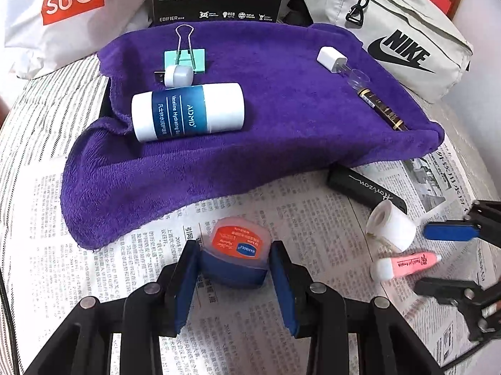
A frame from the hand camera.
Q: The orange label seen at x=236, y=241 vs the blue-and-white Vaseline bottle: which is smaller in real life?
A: orange label
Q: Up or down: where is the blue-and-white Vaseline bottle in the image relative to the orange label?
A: up
